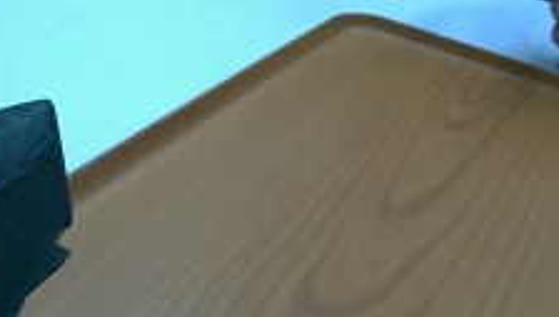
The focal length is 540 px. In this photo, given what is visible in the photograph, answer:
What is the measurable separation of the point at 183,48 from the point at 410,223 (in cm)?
21.5

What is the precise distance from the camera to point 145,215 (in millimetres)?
242

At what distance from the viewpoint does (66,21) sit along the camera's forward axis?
0.403 meters

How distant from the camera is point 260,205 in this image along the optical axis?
0.255 metres

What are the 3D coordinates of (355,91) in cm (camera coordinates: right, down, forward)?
(5.0, -4.4, 35.3)

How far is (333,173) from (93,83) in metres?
0.160

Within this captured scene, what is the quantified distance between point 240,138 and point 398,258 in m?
0.109

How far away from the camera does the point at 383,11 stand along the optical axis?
1.599 ft

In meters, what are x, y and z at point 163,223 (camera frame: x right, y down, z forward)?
(-0.051, 0.028, 0.239)

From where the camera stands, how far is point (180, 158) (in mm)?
278

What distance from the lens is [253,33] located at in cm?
42.0

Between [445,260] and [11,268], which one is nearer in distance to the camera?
[11,268]

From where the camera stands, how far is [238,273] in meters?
0.220

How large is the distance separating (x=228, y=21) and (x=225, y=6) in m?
0.033

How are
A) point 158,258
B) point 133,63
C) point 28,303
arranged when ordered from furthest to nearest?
1. point 133,63
2. point 158,258
3. point 28,303

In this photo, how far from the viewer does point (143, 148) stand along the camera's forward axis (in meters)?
0.272

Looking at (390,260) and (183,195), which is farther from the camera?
(183,195)

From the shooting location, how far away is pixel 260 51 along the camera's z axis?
39.4cm

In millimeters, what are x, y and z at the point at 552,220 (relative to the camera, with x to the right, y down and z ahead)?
(137, 31, 267)

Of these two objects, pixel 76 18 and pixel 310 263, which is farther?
pixel 76 18

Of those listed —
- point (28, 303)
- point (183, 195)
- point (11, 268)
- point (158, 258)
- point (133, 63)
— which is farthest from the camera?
point (133, 63)

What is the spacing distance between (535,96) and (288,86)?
0.176 metres

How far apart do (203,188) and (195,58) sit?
142 mm
